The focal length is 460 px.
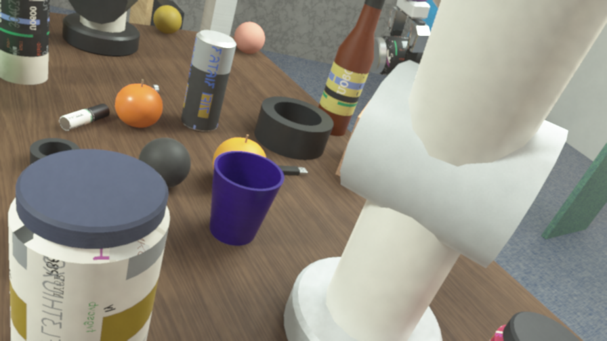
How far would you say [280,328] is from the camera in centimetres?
40.7

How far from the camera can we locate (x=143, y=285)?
0.27 metres

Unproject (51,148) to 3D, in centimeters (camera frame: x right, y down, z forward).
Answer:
(-27.8, -2.4, 51.1)

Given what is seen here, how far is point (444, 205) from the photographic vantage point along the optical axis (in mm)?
291

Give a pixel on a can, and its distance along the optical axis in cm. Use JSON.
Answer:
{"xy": [207, 80], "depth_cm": 62.1}

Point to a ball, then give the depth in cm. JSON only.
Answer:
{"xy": [167, 160], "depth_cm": 49.4}

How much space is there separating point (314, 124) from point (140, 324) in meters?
0.49

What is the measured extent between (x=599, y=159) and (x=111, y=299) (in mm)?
2390

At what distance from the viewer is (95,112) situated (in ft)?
1.95

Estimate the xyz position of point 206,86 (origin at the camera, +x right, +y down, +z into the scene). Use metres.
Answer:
(-0.130, -0.113, 0.625)

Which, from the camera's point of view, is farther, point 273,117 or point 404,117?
point 273,117

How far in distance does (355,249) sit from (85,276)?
7.73 inches

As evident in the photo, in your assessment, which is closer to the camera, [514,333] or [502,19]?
[502,19]

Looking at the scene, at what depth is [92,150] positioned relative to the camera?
285 millimetres

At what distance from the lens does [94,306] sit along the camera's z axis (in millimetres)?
254

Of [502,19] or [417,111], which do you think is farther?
[417,111]

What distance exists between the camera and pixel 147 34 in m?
0.94

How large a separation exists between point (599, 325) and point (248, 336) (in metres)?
1.99

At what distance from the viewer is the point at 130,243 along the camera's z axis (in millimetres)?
247

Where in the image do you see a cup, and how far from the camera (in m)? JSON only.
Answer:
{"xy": [239, 201], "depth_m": 0.443}
